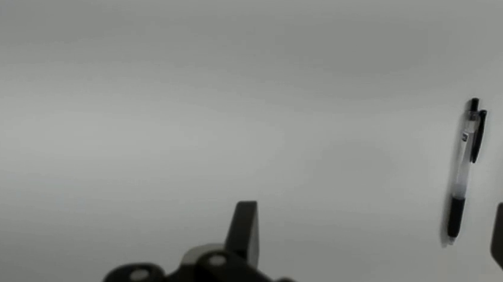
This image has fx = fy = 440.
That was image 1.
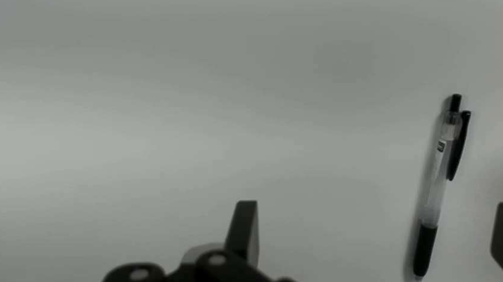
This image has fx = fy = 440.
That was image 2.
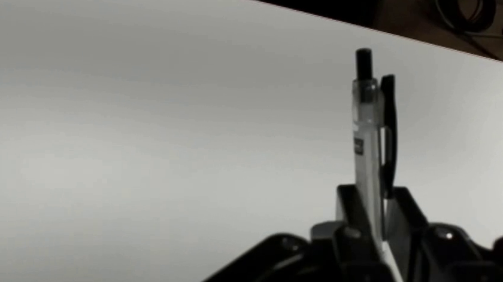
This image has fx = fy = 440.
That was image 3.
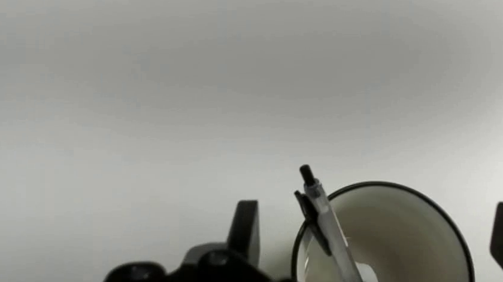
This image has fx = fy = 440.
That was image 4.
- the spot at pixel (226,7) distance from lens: 38 cm
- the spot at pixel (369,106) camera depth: 34 cm
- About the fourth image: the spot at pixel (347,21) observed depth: 38 cm
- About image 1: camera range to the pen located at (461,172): 37 cm
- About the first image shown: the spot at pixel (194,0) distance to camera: 38 cm
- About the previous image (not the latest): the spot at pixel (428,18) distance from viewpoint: 132 cm
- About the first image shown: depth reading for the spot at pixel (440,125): 36 cm
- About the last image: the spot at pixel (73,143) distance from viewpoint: 34 cm
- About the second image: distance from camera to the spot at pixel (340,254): 31 cm
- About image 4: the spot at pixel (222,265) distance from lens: 11 cm
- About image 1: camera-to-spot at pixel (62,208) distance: 50 cm
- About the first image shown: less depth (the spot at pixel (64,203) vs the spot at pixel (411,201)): The spot at pixel (411,201)
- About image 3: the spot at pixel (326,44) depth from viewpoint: 45 cm
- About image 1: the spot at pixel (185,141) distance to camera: 43 cm
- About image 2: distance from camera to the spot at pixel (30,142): 32 cm
